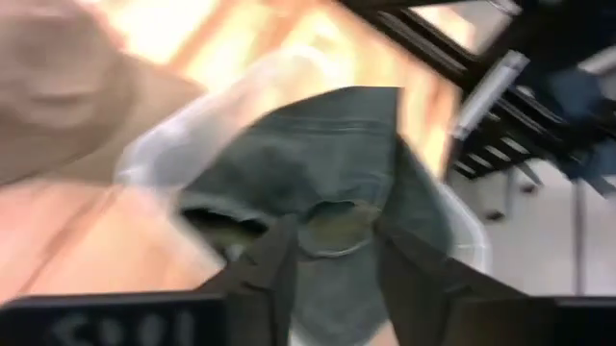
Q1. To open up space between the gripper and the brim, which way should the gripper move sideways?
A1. right

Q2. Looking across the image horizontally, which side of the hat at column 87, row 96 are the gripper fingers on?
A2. right

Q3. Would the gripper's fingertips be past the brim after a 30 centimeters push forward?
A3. yes

